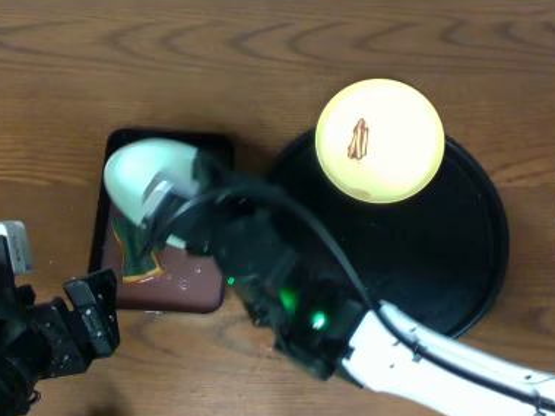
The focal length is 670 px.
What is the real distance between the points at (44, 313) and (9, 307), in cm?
3.6
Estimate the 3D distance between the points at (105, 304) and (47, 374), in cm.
7.5
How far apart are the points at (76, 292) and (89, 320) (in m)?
0.024
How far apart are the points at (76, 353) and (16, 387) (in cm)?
5.4
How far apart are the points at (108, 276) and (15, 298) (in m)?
0.083
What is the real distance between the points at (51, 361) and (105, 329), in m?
0.048
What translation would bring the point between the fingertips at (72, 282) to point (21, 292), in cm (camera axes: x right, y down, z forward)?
-4.5, 0.9, -0.6
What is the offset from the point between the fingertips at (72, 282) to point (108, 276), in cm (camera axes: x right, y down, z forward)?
3.9, -0.8, -2.9
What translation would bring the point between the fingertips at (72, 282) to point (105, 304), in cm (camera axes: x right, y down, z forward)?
3.9, 1.5, -3.8
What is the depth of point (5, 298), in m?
0.527
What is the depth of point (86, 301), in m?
0.519
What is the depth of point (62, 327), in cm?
50.1
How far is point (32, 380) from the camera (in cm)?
49.1
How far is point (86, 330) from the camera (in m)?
0.524
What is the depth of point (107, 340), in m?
0.525
